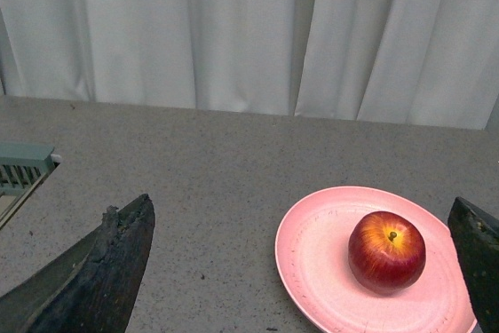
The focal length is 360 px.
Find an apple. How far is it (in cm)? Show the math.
Pixel: (385, 249)
Edges: (368, 289), (404, 218)
Span in pixels = √((404 - 368)² + (289 - 218)²) = 80 px
Real span ≈ 8.3 cm
Distance from the camera = focal length · real span / span in pixels = 360 · 8.3 / 80 = 37.4 cm
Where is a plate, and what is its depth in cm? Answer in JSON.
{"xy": [429, 315], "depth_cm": 36.8}
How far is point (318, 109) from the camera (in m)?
0.715
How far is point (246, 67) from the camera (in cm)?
67.4
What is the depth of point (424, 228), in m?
0.458
